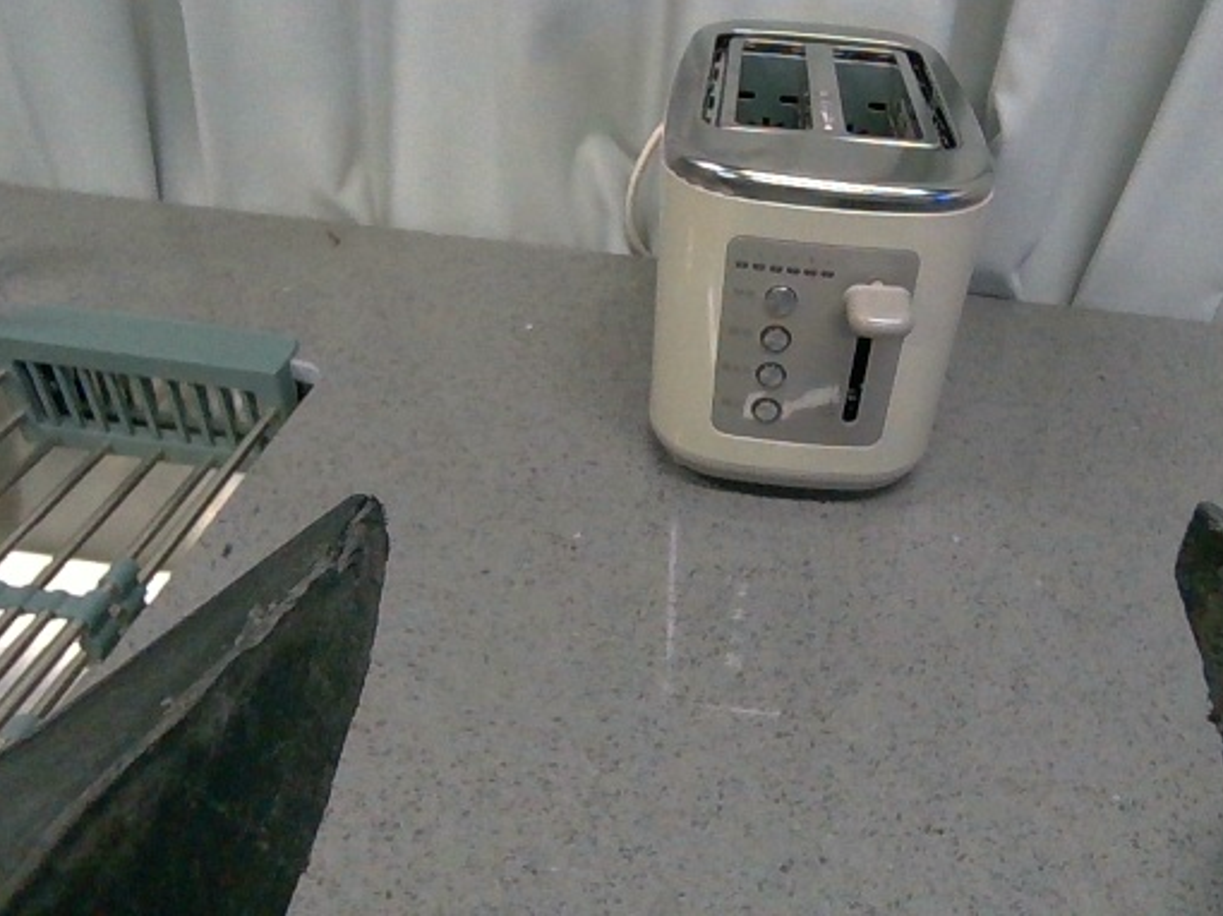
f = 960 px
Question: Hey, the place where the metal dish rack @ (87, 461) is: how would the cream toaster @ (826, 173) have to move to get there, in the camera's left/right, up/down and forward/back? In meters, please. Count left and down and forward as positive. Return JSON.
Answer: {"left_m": 0.425, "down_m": 0.141, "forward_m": 0.178}

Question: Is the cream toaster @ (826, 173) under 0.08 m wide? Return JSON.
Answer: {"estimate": false}

